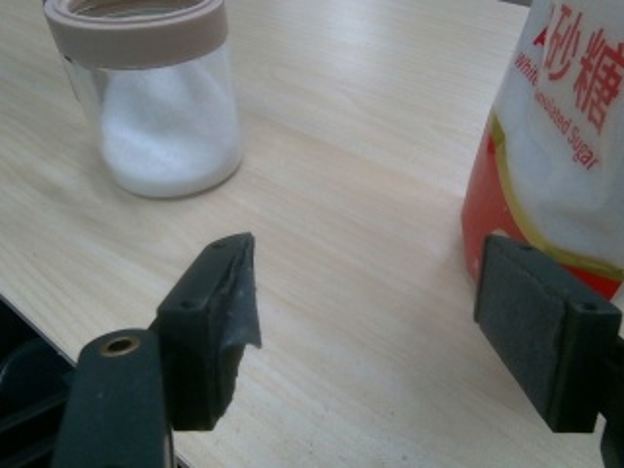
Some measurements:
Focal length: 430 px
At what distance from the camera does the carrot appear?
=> Carrot not found
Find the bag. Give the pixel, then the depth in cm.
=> (x=599, y=137), 11.1cm
